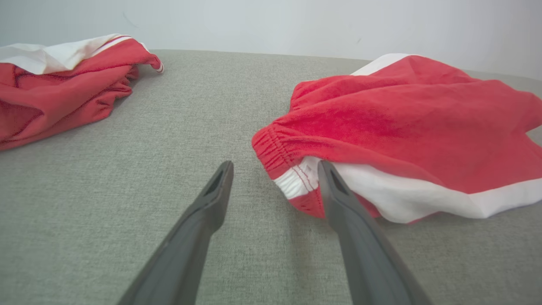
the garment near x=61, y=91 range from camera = 18.5 cm
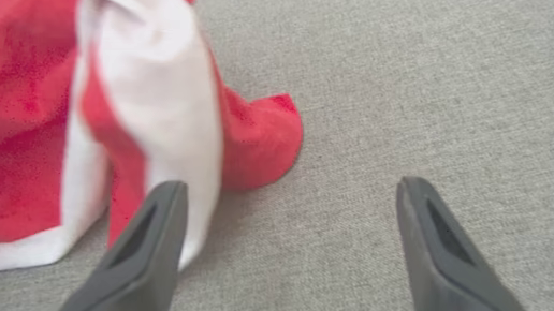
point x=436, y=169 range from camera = 19.2 cm
